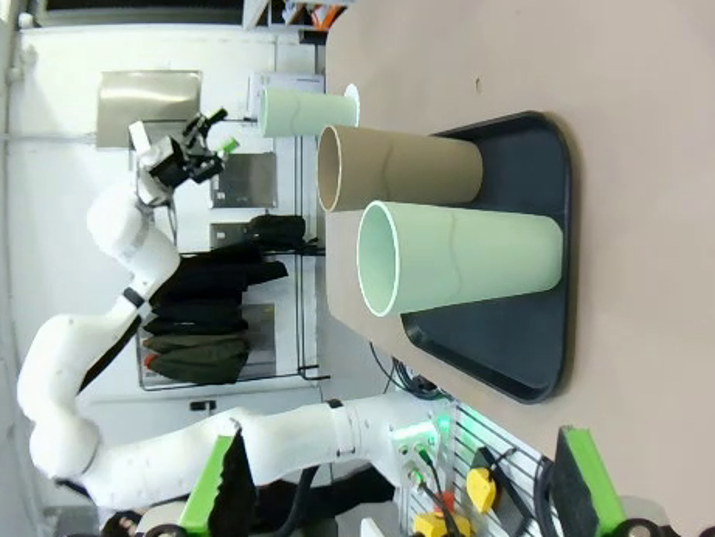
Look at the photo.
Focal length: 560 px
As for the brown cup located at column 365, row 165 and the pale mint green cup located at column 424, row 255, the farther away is the brown cup.
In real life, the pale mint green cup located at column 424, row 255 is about 167mm long.
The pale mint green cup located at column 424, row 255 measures 72mm across.
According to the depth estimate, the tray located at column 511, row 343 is 541mm from the camera.
